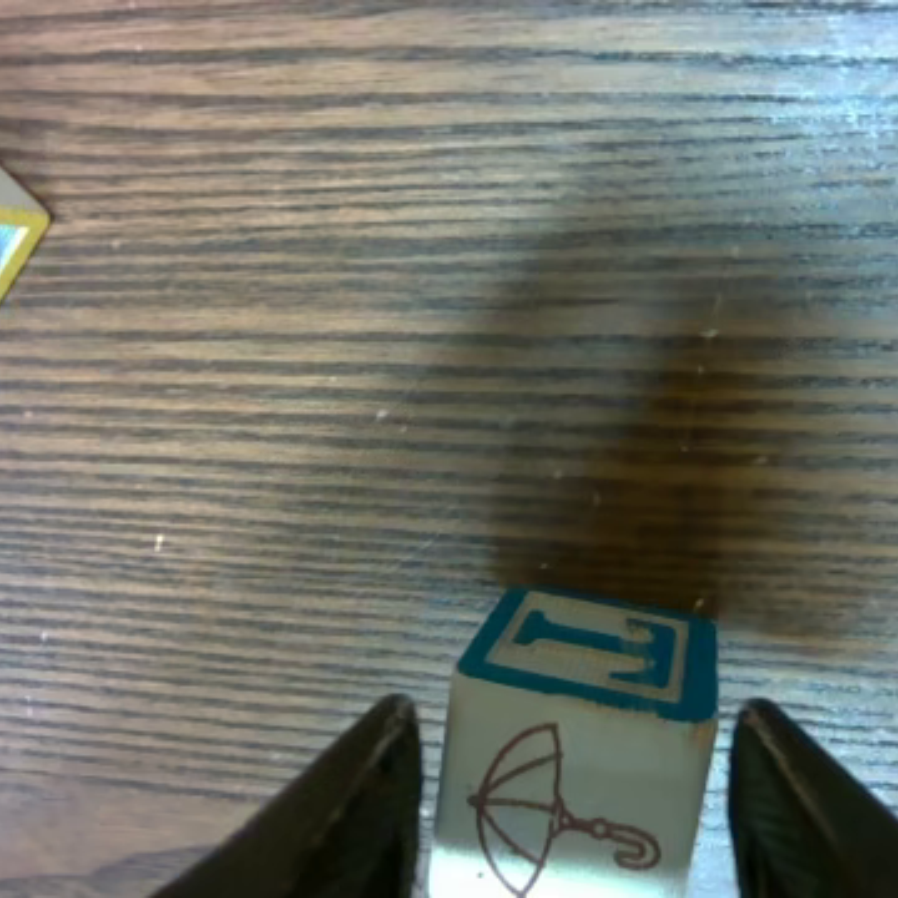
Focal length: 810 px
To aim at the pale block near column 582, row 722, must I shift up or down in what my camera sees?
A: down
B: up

B: up

